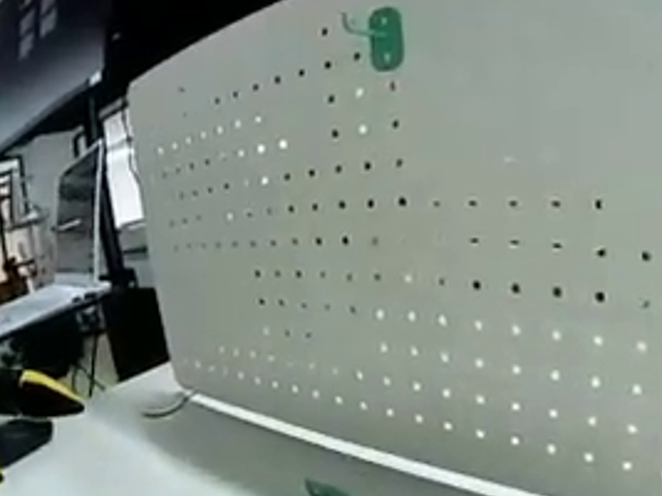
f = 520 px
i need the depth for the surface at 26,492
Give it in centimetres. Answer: Approximately 40.9 centimeters
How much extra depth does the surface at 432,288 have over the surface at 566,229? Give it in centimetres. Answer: Approximately 6.6 centimeters
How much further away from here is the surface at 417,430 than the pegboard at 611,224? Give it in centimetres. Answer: Approximately 11.1 centimeters
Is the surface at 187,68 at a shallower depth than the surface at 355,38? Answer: No
